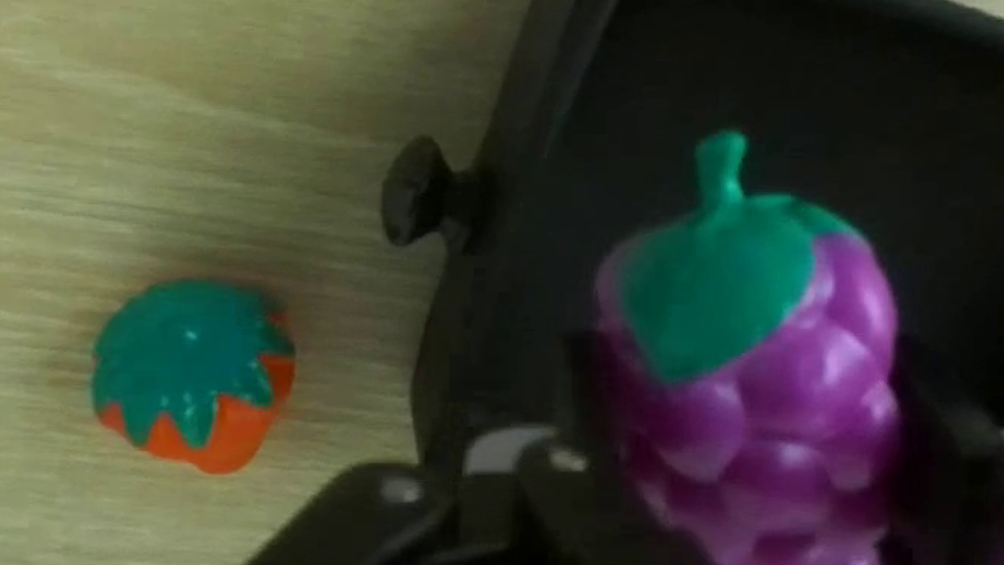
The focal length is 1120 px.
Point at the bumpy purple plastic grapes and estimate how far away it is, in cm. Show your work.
Pixel: (789, 405)
Endpoints: (607, 398), (894, 393)
Span in the image = sqrt((894 - 607)^2 + (398 - 393)^2) = 287 px
Real span: about 3.7 cm
Depth = focal length * real span / span in the image = 1120 * 3.7 / 287 = 14.4 cm
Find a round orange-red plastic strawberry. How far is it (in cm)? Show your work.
Pixel: (194, 373)
Endpoints: (99, 336), (287, 398)
Span in the image = sqrt((287 - 99)^2 + (398 - 336)^2) = 198 px
Real span: about 4.4 cm
Depth = focal length * real span / span in the image = 1120 * 4.4 / 198 = 24.9 cm
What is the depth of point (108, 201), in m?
0.27
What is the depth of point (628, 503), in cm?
11.7
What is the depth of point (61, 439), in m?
0.29
